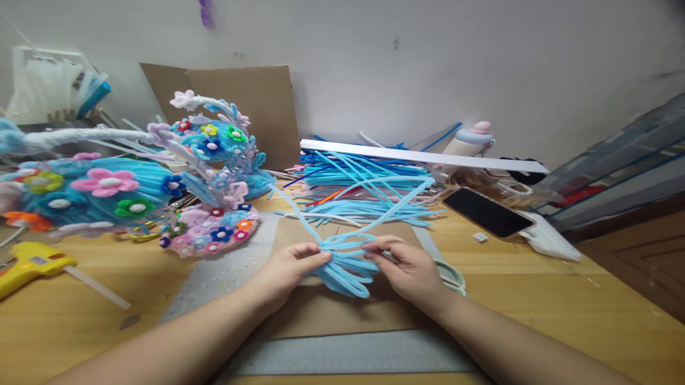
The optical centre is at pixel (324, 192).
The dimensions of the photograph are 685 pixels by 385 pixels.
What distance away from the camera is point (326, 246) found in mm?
248

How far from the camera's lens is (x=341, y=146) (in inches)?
18.80

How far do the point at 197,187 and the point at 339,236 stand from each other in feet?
0.93

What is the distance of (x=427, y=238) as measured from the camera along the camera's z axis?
0.37m

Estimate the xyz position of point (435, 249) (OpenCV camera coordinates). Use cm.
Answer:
(22.5, 15.5, 34.5)

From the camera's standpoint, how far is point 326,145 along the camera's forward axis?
0.47 meters

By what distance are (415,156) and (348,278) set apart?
1.393 feet

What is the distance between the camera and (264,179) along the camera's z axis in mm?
450

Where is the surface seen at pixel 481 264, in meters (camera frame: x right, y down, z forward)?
(0.305, 0.186, 0.330)

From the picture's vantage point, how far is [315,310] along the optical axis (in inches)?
9.72

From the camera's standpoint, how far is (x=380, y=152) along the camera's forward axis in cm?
46.8

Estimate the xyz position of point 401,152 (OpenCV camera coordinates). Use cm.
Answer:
(21.6, -14.6, 47.5)

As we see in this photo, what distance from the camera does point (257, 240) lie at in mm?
334

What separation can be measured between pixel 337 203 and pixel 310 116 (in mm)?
319

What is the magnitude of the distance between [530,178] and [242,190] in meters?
0.71

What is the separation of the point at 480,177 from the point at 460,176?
6.9cm

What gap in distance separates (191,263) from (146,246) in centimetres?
10.7

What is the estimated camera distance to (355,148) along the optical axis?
1.568ft
